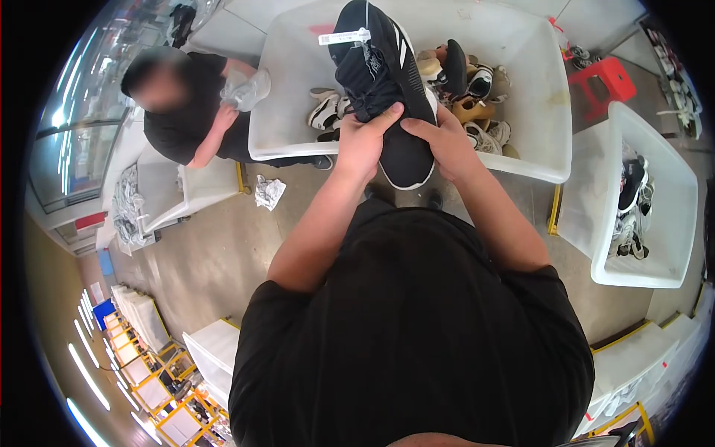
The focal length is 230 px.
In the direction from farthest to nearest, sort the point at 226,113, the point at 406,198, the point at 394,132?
the point at 406,198 → the point at 226,113 → the point at 394,132

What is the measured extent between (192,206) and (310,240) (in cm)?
153.0

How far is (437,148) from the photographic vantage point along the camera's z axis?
293mm

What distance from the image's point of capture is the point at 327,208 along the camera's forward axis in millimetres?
317

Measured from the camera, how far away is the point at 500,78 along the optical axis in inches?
36.03

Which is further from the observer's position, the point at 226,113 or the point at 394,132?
the point at 226,113

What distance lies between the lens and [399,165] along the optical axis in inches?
12.73

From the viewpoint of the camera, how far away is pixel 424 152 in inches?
12.32

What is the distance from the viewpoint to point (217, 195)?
142.9 centimetres

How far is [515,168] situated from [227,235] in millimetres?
2709

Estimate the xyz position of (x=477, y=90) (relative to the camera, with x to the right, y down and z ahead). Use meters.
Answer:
(0.513, -0.704, 0.898)

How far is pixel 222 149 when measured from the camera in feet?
3.564

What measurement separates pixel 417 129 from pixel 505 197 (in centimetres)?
17.0

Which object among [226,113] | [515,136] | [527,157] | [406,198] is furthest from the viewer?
[406,198]

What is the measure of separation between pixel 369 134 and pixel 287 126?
101.6cm

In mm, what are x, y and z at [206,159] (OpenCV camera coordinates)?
(-835, -354, 861)

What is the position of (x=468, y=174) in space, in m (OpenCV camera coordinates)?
(0.133, -0.080, 0.300)

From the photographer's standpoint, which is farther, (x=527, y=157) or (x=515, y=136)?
(x=515, y=136)

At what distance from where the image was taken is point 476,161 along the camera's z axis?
0.293 m

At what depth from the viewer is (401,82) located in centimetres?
24.3

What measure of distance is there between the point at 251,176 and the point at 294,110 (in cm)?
105.2

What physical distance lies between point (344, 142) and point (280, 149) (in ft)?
2.167
